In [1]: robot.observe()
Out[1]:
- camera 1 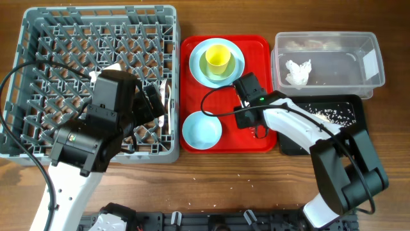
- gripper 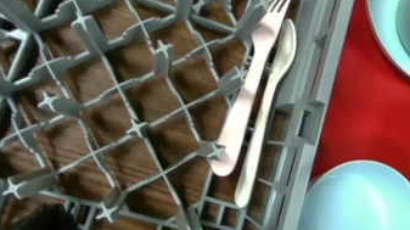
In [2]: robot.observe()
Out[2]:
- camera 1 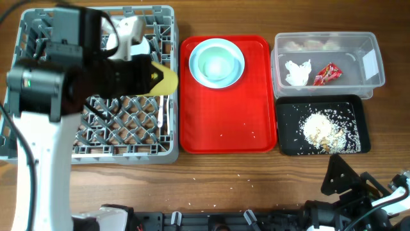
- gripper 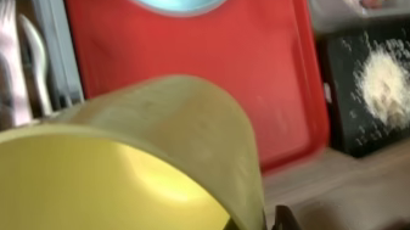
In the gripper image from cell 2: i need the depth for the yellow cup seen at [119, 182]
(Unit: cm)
Approximately 15.6 cm
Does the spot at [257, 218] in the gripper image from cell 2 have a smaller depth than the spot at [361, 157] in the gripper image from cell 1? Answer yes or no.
Yes
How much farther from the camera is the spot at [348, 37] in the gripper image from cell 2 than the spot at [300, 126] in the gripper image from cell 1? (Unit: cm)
29.3 cm
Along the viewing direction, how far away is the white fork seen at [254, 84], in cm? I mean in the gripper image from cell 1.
Approximately 31.4 cm
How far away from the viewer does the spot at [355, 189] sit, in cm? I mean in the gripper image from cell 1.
Approximately 35.4 cm
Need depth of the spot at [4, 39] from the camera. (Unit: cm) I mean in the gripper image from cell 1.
Approximately 32.4 cm
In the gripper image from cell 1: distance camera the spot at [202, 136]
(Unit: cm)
Approximately 34.4 cm
